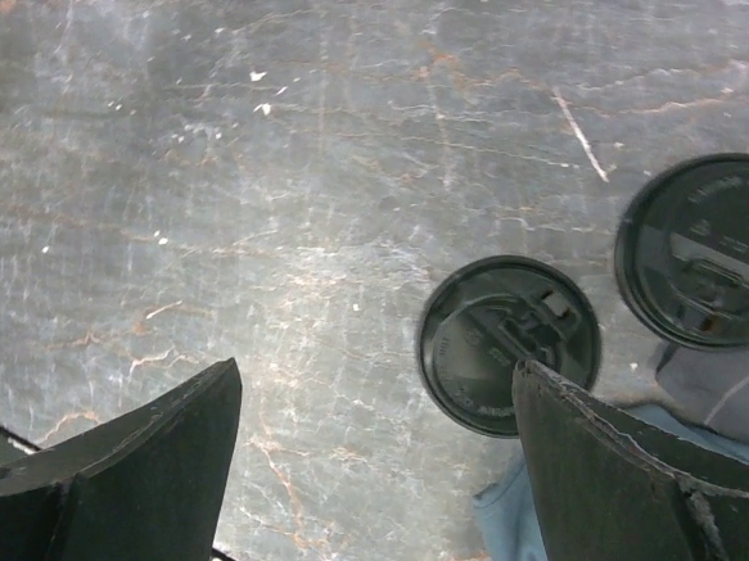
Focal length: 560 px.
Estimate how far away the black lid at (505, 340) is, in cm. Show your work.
Actual size: about 8.5 cm
Opposite edges: (429, 390), (580, 292)
Apparent size = sqrt((580 - 429)^2 + (390 - 292)^2) = 180 px
Distance from the camera = focal length * actual size / apparent size = 560 * 8.5 / 180 = 26.4 cm
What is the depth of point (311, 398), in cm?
41.2
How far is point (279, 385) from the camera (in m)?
0.417
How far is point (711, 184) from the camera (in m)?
0.240
